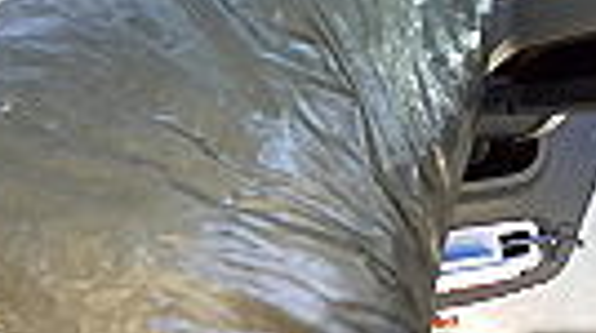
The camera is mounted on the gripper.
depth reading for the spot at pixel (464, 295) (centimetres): 44.7
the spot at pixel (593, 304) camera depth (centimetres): 102.8
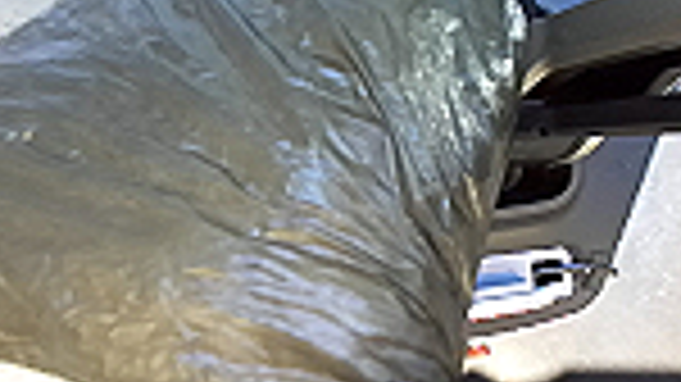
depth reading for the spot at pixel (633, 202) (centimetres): 51.3
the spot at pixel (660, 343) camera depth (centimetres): 108.1
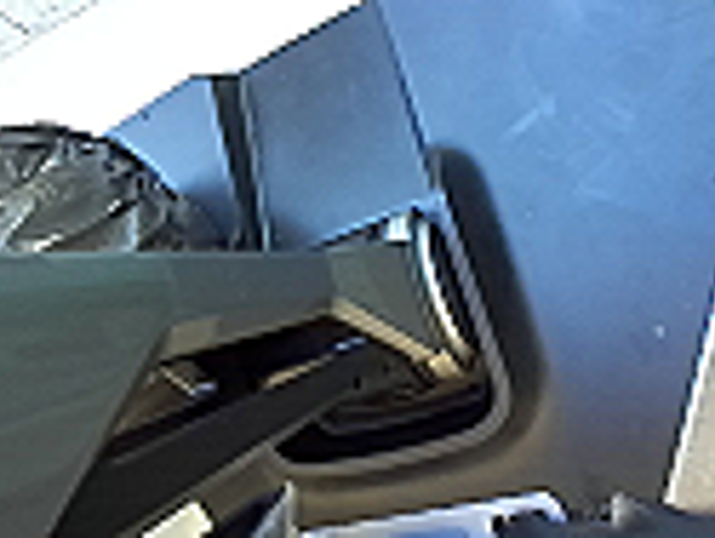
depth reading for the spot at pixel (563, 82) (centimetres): 39.5
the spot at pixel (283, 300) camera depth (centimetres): 22.1
